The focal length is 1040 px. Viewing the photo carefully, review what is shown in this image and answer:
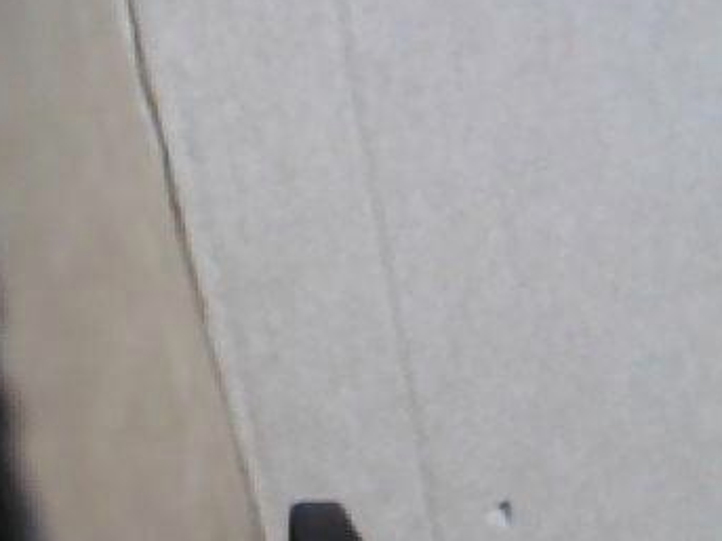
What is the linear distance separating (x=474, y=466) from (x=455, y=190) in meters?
0.042

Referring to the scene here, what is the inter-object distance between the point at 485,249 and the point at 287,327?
0.034 m

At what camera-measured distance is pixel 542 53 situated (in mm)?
155

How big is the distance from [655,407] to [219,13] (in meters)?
0.100

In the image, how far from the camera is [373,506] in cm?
14.8

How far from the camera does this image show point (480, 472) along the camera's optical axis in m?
0.159

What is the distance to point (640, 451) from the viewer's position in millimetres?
178

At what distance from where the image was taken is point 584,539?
6.82 inches

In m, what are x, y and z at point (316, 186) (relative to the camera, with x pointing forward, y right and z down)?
(0.136, -0.006, -0.011)

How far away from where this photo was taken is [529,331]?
161 mm

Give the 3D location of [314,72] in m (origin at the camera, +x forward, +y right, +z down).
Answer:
(0.134, -0.006, -0.025)

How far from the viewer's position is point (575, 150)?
0.161 metres

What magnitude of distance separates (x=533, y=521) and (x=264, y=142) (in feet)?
0.251

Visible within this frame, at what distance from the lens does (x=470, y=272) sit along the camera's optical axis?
0.153 meters

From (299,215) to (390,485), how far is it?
0.042 metres

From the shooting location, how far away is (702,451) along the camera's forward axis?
187mm

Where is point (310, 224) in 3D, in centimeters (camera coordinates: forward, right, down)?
(13.6, -0.7, -0.6)
